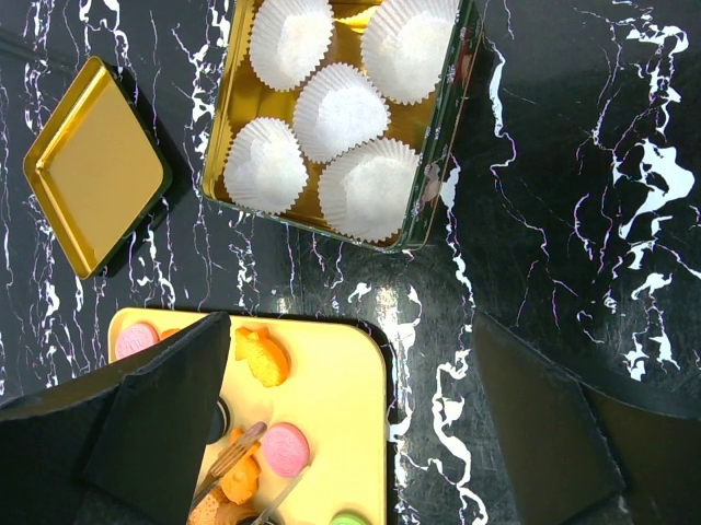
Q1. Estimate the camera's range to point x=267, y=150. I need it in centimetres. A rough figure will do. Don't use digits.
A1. Thirty-three centimetres.

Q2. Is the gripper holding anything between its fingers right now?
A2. No, nothing between its fingers

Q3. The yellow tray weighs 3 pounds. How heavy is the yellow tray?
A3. 3 pounds

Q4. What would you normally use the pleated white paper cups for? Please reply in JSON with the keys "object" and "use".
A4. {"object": "pleated white paper cups", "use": "holding baked treats such as cupcakes or cookies"}

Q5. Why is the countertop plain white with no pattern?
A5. The countertop is actually black with white marble-like veins.

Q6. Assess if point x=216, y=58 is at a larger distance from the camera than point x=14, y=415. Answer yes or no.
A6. Yes.

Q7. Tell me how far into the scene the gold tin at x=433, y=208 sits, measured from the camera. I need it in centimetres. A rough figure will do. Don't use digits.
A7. Thirty centimetres.

